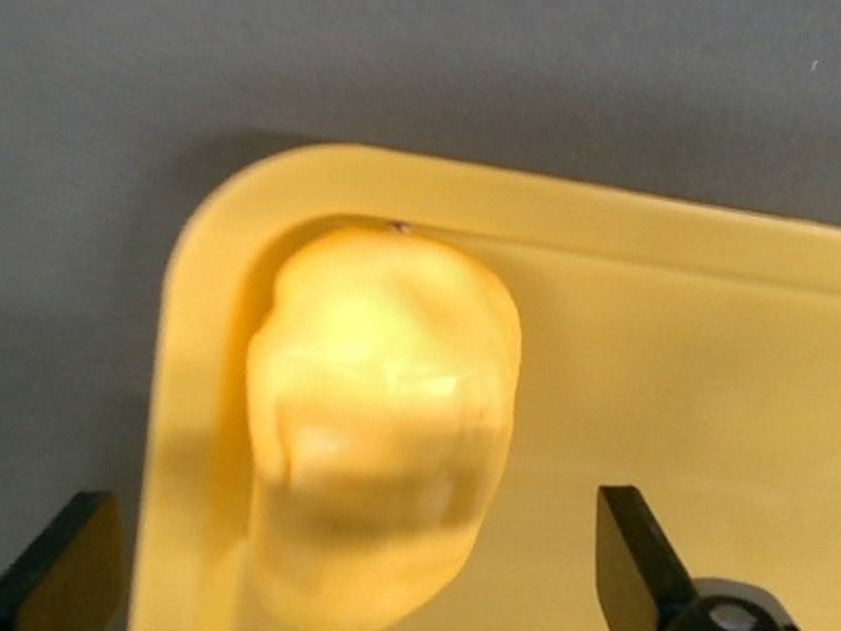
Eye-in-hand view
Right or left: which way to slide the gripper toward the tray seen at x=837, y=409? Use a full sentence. To center on the tray seen at x=837, y=409, the arm must translate right.
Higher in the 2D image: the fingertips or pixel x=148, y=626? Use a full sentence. In the 2D image, the fingertips appear higher than pixel x=148, y=626.
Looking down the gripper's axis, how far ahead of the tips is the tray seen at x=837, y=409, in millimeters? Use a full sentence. Counting only the direction the gripper points, the tray seen at x=837, y=409 is ahead of the jaw tips by 57 millimeters.
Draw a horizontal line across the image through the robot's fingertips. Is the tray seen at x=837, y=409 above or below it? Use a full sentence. The tray seen at x=837, y=409 appears above the robot's fingertips in the image.
